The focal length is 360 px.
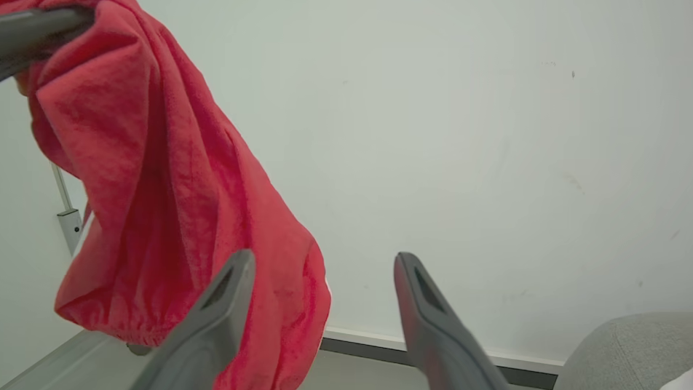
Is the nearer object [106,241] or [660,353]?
[106,241]

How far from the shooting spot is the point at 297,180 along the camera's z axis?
740mm

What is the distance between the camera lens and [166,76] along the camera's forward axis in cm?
14.5

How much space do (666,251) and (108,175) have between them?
757 millimetres

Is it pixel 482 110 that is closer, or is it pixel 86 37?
pixel 86 37

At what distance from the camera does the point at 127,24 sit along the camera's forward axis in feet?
0.458

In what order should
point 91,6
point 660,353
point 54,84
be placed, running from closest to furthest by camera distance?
point 54,84 < point 91,6 < point 660,353

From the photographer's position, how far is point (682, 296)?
58.1 centimetres

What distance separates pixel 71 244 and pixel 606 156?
1.097 meters

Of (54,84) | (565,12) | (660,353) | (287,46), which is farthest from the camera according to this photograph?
(287,46)

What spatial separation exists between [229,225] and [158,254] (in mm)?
33

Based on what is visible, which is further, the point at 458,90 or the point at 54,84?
the point at 458,90

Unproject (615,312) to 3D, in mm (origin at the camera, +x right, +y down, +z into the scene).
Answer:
(478, 208, 619)

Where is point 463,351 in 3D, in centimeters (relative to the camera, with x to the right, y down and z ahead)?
(2.4, 3.3, 7.2)

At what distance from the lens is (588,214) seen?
59.4cm

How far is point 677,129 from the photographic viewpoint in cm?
53.0

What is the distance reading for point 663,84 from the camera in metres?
0.523

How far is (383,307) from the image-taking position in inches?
29.93

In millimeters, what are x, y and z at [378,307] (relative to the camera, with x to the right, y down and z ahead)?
(69, 247, 764)

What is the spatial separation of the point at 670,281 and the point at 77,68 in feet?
2.638

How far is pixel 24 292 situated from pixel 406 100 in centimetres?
88.2

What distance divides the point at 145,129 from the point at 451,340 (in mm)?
135

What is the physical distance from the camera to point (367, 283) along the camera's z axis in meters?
0.756
